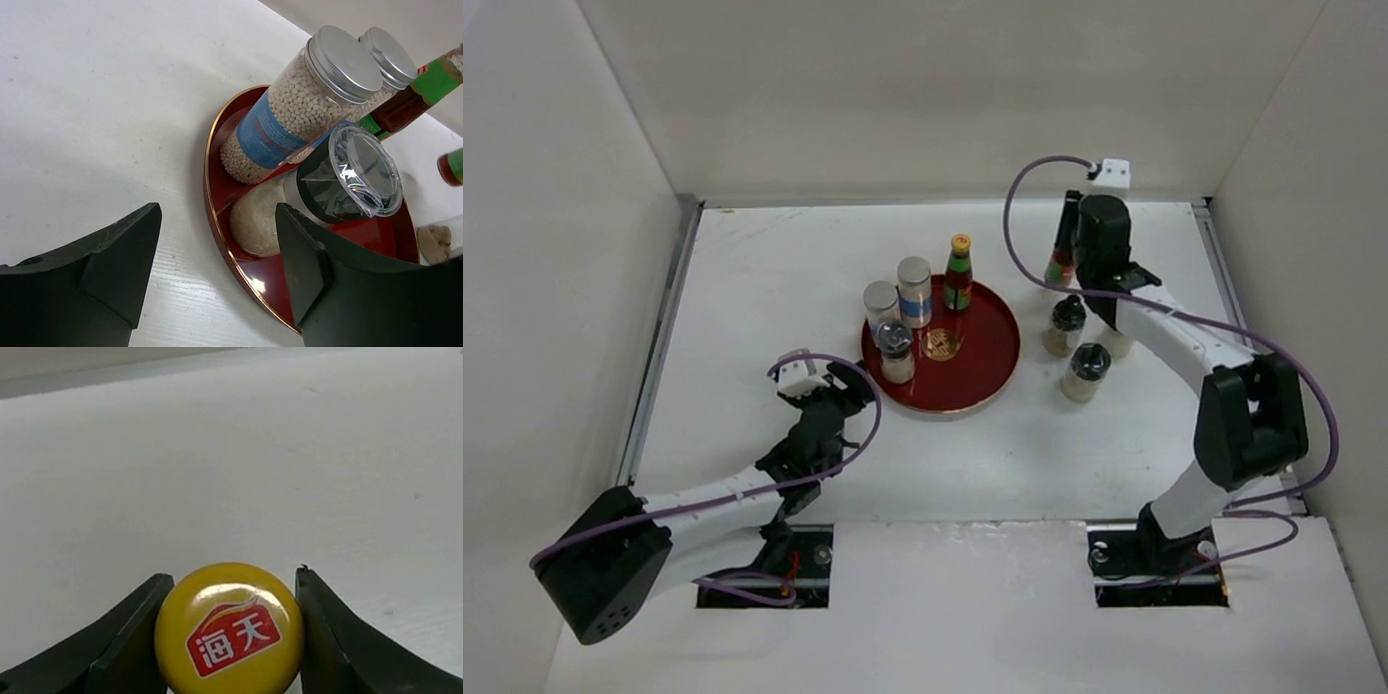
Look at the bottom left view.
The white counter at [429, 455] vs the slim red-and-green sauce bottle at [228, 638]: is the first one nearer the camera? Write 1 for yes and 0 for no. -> 0
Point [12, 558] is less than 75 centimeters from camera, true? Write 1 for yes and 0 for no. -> 1
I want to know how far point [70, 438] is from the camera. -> Close to 41.8 centimeters.
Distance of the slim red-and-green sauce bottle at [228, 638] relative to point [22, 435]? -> It's about 35.9 centimeters.
